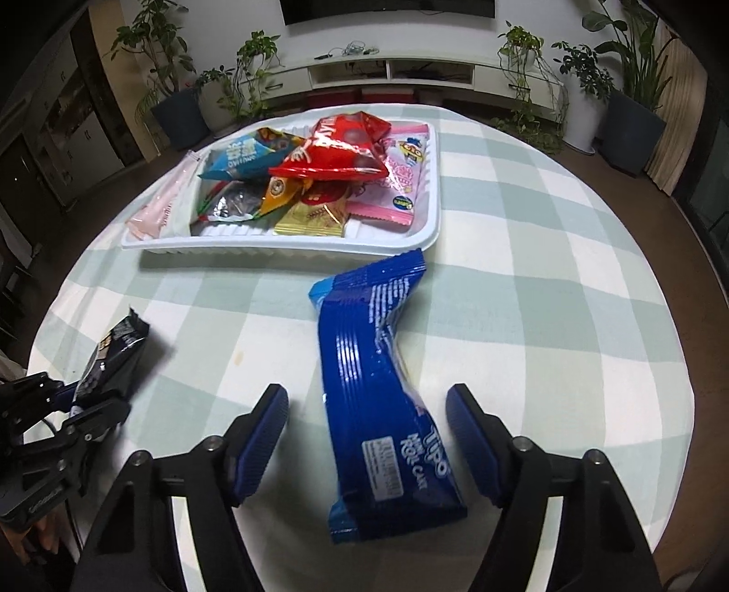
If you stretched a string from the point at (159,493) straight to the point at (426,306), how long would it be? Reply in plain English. The point at (159,493) and the point at (426,306) sit about 147 millimeters from each other.
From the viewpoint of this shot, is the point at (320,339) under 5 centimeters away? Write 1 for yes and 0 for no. 0
